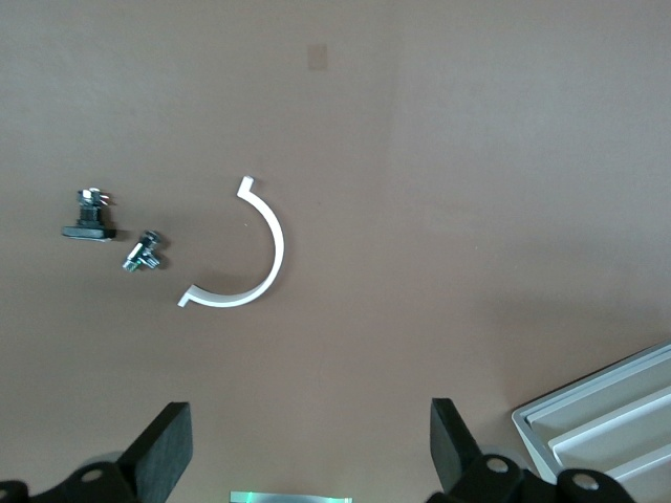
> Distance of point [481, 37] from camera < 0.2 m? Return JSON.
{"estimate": false}
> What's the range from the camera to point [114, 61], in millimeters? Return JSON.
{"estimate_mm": 484}
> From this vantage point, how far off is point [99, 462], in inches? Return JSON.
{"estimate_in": 4}
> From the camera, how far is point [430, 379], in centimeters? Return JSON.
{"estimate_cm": 60}
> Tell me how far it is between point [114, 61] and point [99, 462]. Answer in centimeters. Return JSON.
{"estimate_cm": 52}
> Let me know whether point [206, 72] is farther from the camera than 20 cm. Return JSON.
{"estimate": true}
